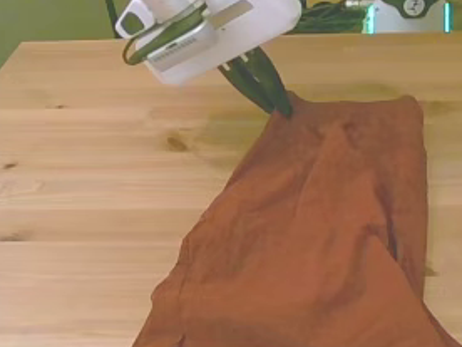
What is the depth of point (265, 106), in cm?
76.5
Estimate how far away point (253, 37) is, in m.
0.698
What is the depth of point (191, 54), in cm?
73.6
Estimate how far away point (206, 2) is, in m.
0.686
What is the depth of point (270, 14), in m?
0.674
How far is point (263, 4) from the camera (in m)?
0.668
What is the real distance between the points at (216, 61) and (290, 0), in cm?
11.5
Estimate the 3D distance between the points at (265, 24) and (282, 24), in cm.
1.8
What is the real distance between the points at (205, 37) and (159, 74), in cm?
8.8
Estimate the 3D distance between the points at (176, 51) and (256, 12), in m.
0.119
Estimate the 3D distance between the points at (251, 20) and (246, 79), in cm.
8.9
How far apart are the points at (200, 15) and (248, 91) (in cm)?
11.3
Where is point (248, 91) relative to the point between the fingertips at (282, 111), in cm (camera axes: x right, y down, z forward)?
-3.7, -2.4, -2.0
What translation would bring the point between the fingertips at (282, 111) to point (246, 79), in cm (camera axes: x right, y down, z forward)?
-3.8, -3.7, -2.8
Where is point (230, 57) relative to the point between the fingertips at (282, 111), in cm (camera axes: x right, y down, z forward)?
-5.6, -6.1, -3.9
